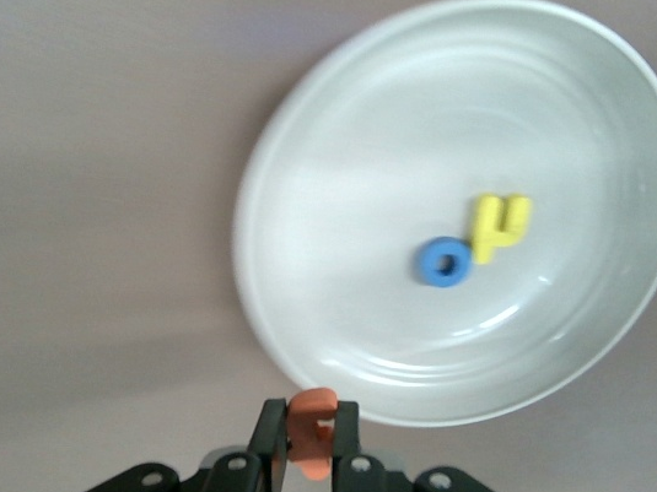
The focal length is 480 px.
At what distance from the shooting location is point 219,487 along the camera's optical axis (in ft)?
0.36

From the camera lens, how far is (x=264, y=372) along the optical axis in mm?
250

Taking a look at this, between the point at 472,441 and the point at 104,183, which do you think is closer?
the point at 104,183

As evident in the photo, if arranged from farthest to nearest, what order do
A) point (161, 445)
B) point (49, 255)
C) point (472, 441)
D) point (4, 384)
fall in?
point (472, 441)
point (161, 445)
point (4, 384)
point (49, 255)

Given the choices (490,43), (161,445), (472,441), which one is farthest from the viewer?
(472,441)

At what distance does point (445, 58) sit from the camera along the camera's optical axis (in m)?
0.19

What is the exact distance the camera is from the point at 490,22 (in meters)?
0.18

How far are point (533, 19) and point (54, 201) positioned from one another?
208mm

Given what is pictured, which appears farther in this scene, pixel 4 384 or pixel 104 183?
pixel 4 384

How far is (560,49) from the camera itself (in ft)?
0.62

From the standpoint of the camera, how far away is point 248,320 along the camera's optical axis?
9.37 inches

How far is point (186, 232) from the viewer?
21.8 centimetres

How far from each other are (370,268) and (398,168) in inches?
1.95

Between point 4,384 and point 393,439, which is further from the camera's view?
point 393,439

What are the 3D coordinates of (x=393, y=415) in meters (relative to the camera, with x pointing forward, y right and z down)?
(0.244, 0.034, 0.088)

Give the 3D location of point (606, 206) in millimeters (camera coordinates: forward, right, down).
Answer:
(224, 134, -19)

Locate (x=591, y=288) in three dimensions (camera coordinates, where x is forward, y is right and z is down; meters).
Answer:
(0.238, 0.135, 0.022)

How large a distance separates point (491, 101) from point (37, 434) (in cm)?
28.2

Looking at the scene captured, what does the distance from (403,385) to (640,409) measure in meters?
0.16

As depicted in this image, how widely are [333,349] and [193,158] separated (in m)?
0.11

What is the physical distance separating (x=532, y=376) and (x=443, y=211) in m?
0.11

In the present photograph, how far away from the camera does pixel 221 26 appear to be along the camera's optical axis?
0.19 meters

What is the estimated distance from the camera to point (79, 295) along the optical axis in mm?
224
